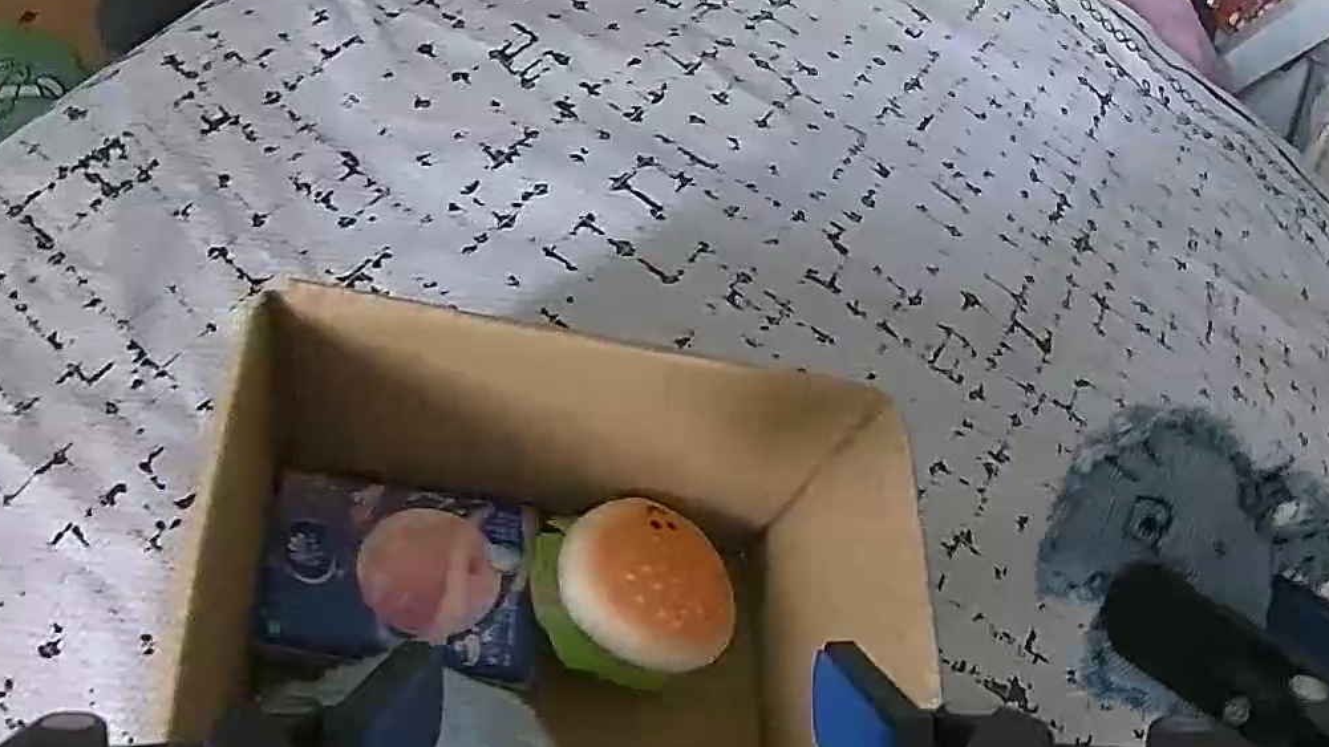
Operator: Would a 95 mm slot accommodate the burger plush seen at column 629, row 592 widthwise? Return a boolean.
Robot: true
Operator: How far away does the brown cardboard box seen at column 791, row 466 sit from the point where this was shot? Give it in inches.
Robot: around 10.1 in
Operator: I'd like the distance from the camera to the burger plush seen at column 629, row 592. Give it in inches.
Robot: around 9.4 in
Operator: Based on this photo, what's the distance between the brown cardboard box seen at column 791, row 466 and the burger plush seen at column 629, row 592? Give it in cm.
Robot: around 5.5 cm
